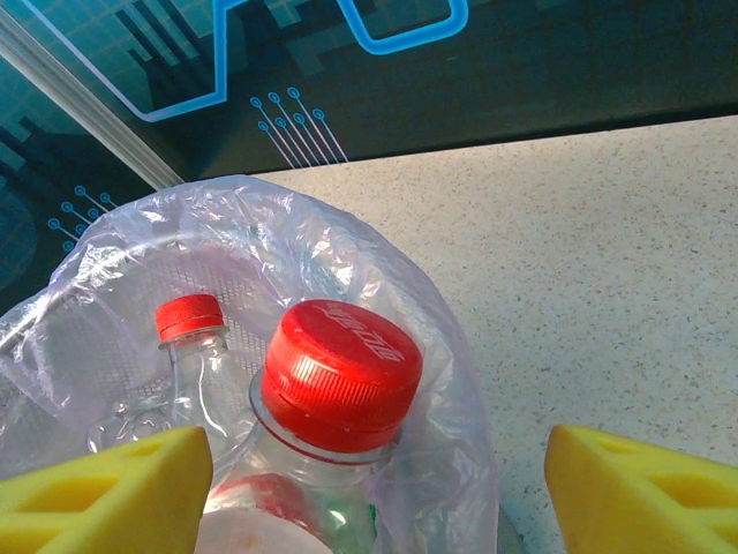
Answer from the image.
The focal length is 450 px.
(1) in my own camera frame should I move up or down so I'm pointing straight at the red-capped bottle at column 340, row 371
A) up B) down
Solution: A
(2) Need the left-right offset of the red-capped bottle at column 340, row 371 wrt the fingertips.
Solution: Left by 0.7 centimeters.
